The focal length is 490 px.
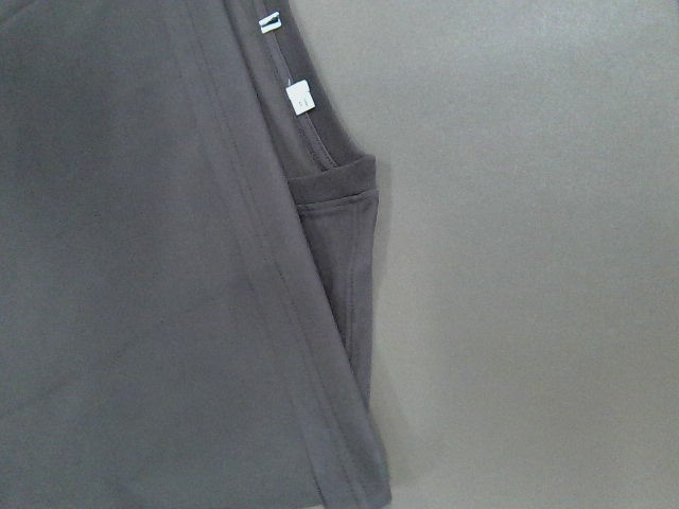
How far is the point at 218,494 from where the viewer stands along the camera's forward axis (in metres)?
0.290

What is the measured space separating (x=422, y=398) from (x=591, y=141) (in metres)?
0.155

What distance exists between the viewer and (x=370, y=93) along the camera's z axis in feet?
0.911

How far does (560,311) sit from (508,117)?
103 mm

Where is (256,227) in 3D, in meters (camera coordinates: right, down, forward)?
(-0.050, -0.015, 0.288)

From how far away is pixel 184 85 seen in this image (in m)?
0.313

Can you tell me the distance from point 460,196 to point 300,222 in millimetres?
90

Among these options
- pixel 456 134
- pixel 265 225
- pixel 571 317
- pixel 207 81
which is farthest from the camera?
pixel 207 81

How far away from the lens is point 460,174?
0.260 m

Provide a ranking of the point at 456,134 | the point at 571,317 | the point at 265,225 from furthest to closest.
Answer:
the point at 265,225 → the point at 456,134 → the point at 571,317

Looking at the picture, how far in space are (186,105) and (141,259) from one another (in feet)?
0.336

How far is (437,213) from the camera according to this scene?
0.860ft

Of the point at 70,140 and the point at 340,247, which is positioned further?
the point at 70,140

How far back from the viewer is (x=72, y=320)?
0.330 metres

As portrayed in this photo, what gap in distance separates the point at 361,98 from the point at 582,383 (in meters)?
0.189

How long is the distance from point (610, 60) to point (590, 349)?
0.143 metres

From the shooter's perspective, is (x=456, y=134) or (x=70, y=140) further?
(x=70, y=140)

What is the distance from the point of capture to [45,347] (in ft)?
1.098

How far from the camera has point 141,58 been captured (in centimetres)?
32.8

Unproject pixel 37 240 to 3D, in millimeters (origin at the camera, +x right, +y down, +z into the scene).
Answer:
(-212, -9, 343)

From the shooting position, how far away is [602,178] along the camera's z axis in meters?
0.240

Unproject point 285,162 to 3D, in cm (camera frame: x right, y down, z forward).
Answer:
(-3.2, -5.3, 28.7)

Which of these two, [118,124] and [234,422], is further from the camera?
[118,124]
